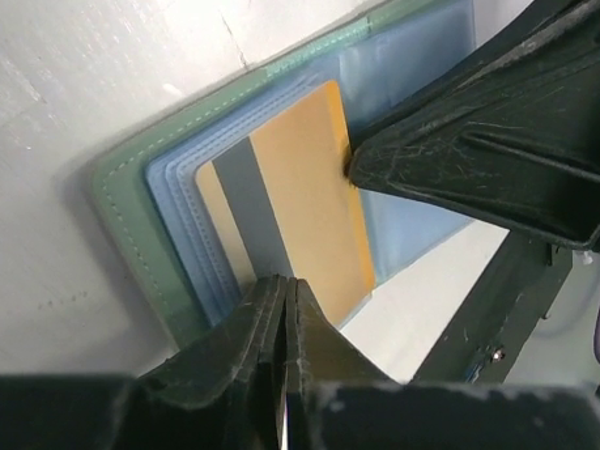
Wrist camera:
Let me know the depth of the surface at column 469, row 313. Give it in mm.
300 mm
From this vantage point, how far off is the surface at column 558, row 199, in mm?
161 mm
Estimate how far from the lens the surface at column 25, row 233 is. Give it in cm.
10.8 cm
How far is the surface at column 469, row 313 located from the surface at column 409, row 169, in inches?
6.7 in
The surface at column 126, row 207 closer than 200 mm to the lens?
yes
